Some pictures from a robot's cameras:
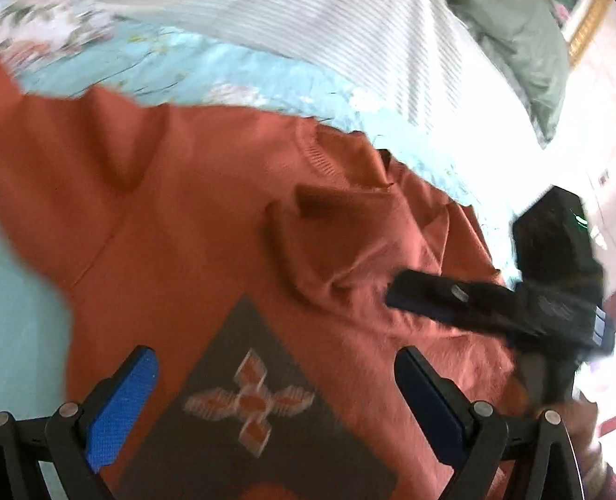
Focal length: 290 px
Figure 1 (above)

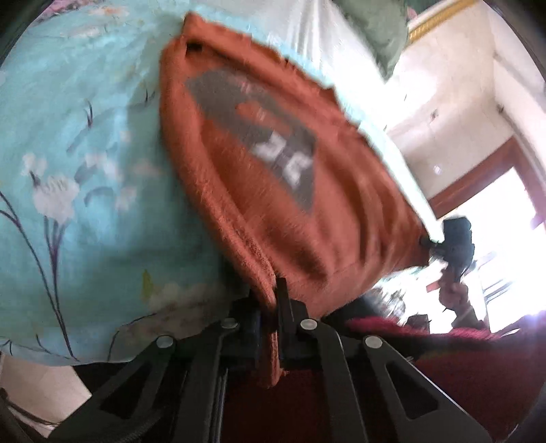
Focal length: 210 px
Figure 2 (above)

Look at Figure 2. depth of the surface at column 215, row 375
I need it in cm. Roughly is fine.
5

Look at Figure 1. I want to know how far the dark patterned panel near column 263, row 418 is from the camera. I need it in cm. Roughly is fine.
16

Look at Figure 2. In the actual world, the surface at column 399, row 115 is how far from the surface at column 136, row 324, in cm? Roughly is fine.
163

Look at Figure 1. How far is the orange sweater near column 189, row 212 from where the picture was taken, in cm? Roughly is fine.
21

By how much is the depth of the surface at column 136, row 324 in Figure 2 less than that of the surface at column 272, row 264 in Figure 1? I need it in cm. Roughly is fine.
13

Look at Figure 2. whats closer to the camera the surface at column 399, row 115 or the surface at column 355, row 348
surface at column 355, row 348

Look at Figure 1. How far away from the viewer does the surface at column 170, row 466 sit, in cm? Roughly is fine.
11

